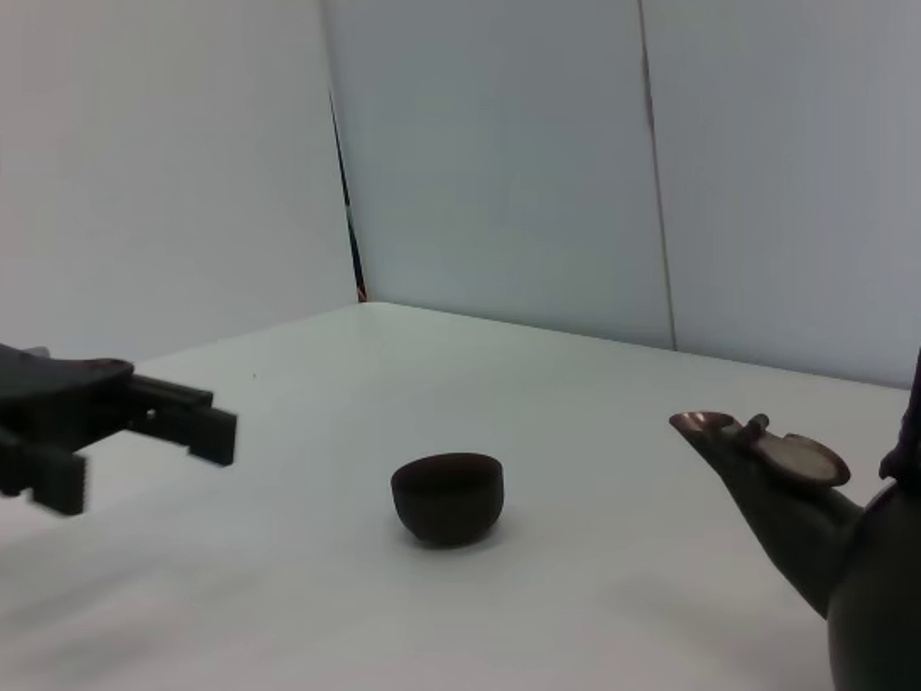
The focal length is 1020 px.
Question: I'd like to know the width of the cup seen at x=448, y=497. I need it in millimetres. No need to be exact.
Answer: 48

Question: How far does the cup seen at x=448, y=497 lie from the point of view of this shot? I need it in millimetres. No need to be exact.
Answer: 444

